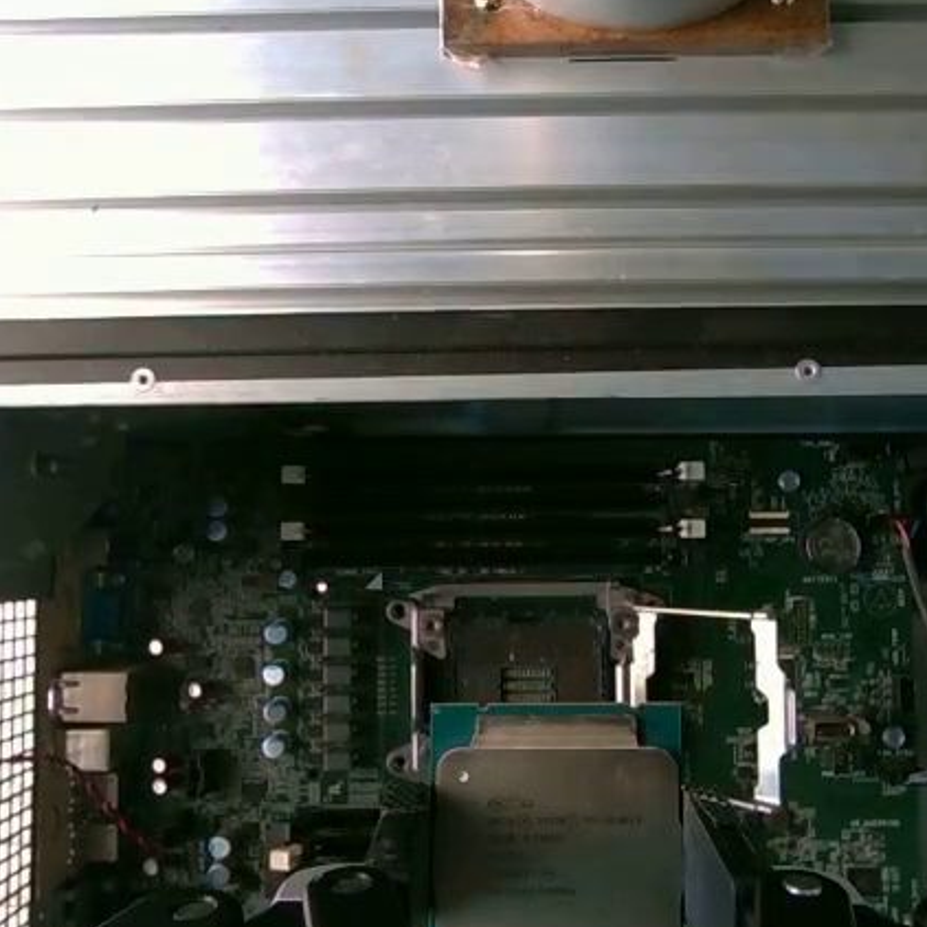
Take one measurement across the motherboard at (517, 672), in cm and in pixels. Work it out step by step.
Actual size ≈ 29.5 cm
Edge pixels: (90, 667), (911, 678)
Apparent size = √((911 - 90)² + (678 - 667)²) = 821 px
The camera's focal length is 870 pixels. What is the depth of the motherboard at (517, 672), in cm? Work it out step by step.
Distance from the camera = focal length · actual size / apparent size = 870 · 29.5 / 821 = 31.3 cm
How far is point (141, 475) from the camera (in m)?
0.330
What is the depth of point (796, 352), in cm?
17.8
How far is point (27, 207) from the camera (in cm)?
35.2
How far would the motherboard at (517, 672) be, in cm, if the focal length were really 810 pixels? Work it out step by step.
Distance from the camera = focal length · actual size / apparent size = 810 · 29.5 / 821 = 29.1 cm
